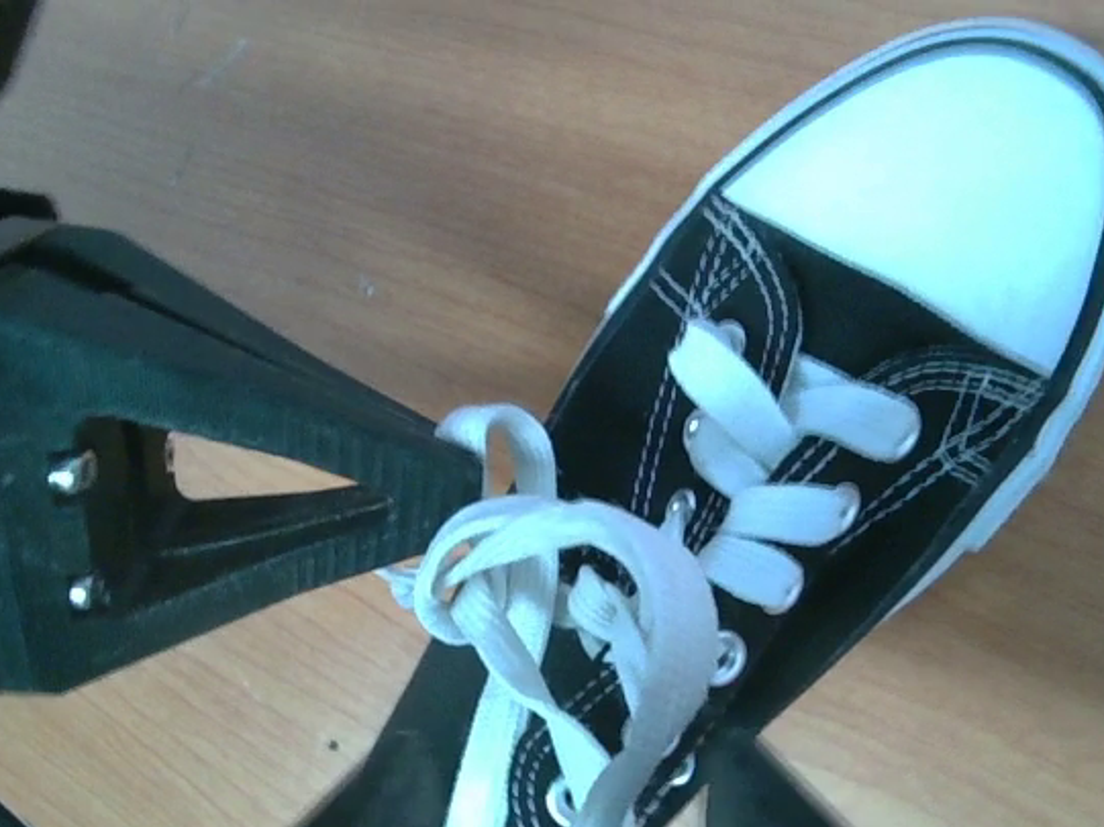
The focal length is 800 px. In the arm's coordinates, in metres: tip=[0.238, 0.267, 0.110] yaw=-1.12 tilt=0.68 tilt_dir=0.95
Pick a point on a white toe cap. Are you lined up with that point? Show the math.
White toe cap: pixel (951, 178)
Going straight down, the gripper lands at: (649, 729)
Gap right in the picture ≈ 0.050 m
Gap up in the picture ≈ 0.095 m
Picture right, in the arm's axes = (cos(yaw), sin(yaw)) = (cos(-1.12), sin(-1.12)) = (0.436, -0.900)
Picture up, in the arm's axes = (-sin(yaw), cos(yaw)) = (0.900, 0.436)
Move = gap right × picture right + gap up × picture up = 0.050 × (0.436, -0.900) + 0.095 × (0.900, 0.436) = (0.107, -0.004) m
Goal = tip + move = (0.238, 0.267) + (0.107, -0.004) = (0.345, 0.263) m
Length of the move = √(0.107² + (-0.004)²) = 0.107 m
Lined up (within 0.02 m)? 0.107 ≥ 0.02, so no
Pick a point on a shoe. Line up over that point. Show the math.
Shoe: pixel (841, 366)
Going straight down, the gripper lands at: (649, 729)
Gap right in the picture ≈ 0.030 m
Gap up in the picture ≈ 0.062 m
Picture right, in the arm's axes = (cos(yaw), sin(yaw)) = (cos(-1.12), sin(-1.12)) = (0.436, -0.900)
Picture up, in the arm's axes = (-sin(yaw), cos(yaw)) = (0.900, 0.436)
Move = gap right × picture right + gap up × picture up = 0.030 × (0.436, -0.900) + 0.062 × (0.900, 0.436) = (0.069, 0.000) m
Goal = tip + move = (0.238, 0.267) + (0.069, 0.000) = (0.307, 0.267) m
Length of the move = √(0.069² + 0.000²) = 0.069 m
Already lined up (within 0.02 m)? 0.069 ≥ 0.02, so no
